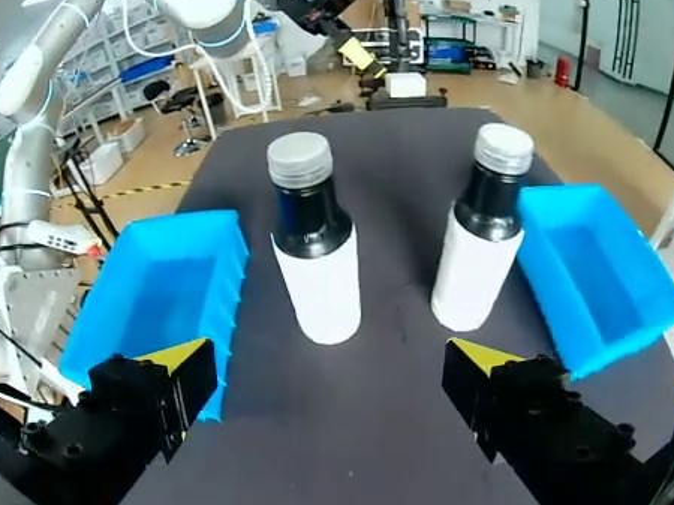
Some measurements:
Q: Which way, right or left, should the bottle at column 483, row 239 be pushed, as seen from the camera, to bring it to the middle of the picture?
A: left
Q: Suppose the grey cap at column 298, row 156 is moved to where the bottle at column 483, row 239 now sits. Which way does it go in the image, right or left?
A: right
